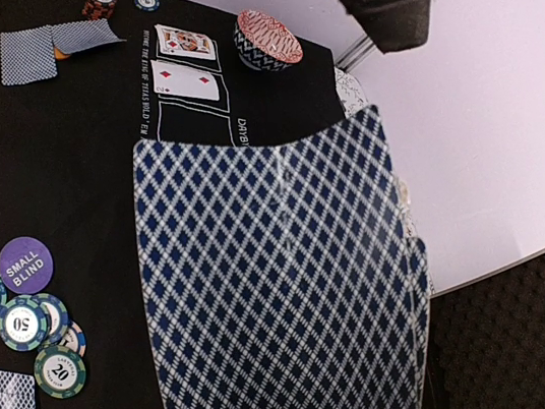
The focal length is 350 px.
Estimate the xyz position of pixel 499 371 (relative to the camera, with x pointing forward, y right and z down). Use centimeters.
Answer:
(31.4, 26.6, 19.9)

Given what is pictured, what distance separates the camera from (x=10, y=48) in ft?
0.90

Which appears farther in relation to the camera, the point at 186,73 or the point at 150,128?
the point at 186,73

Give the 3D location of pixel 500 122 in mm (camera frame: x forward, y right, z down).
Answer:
(457, 362, -130)

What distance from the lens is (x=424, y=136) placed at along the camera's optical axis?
0.58 metres

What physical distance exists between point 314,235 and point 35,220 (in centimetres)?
26.8

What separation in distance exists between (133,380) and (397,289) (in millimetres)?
249

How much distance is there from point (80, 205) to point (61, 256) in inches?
1.96

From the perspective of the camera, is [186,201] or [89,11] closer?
[186,201]

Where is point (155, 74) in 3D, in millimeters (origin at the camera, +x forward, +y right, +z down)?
(375, -140, -153)

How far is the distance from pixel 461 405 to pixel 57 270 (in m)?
0.48

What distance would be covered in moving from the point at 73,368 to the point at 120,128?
0.23 m

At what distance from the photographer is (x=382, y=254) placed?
6.2 cm

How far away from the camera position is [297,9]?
0.58 m

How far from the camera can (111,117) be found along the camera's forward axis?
0.32 meters

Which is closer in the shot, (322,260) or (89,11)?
(322,260)

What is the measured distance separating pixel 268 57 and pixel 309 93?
0.408 ft

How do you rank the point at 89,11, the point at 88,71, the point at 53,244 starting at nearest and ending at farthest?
the point at 53,244
the point at 88,71
the point at 89,11

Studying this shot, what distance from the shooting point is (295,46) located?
0.50 m

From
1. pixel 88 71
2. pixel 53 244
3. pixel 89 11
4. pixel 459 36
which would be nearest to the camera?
pixel 53 244

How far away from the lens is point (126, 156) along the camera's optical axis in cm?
31.6

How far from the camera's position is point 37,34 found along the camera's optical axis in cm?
29.7

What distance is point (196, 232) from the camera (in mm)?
60
